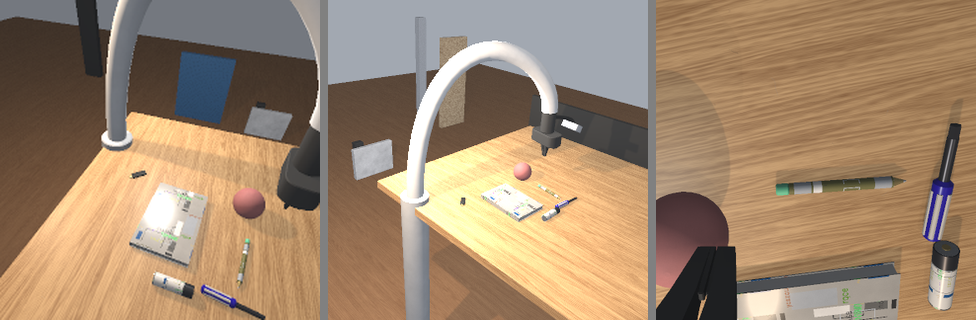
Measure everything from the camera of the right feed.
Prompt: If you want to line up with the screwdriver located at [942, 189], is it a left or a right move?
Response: right

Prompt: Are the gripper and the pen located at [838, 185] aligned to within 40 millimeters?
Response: No

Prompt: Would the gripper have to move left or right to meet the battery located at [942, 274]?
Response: right

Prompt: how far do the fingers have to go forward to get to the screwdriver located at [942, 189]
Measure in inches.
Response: 3.6

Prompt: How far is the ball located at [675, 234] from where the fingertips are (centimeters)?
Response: 6.7

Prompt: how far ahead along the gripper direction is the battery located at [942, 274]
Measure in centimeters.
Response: 8.6

